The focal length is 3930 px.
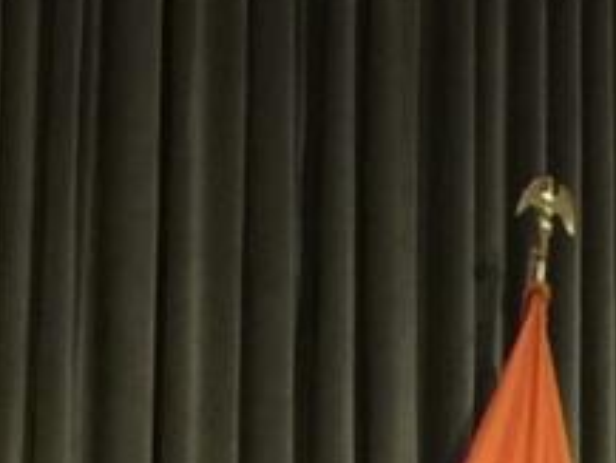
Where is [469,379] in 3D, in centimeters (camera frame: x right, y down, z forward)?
(38, 34, 917)

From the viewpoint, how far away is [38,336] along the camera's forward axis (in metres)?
8.73

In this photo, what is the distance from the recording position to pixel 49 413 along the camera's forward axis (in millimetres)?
8658

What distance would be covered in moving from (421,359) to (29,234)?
105 centimetres

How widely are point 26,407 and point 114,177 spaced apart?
0.58 m

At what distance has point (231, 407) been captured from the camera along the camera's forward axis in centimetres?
886

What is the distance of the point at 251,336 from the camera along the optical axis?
8965 millimetres

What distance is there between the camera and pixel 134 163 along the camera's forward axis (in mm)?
8868

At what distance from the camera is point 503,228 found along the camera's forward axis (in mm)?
9292

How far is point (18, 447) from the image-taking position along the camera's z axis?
862cm

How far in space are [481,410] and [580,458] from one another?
0.28 meters

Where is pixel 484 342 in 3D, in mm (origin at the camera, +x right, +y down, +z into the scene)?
(414, 260, 9246)

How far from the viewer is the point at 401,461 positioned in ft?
29.6

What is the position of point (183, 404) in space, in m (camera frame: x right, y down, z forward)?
(-0.28, 0.39, 8.79)

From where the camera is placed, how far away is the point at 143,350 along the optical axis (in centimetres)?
877
